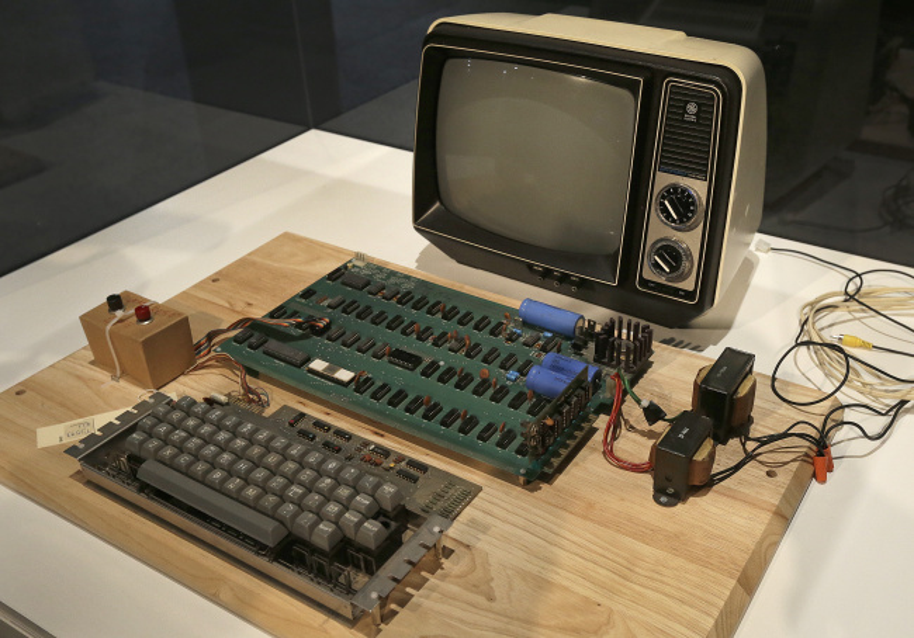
Not the length, the width: how wide is the vintage crt monitor?
0.39 m
What length does the wooden block have?
0.13 m
Please report the distance between the lens and the wooden block.
1.54 m
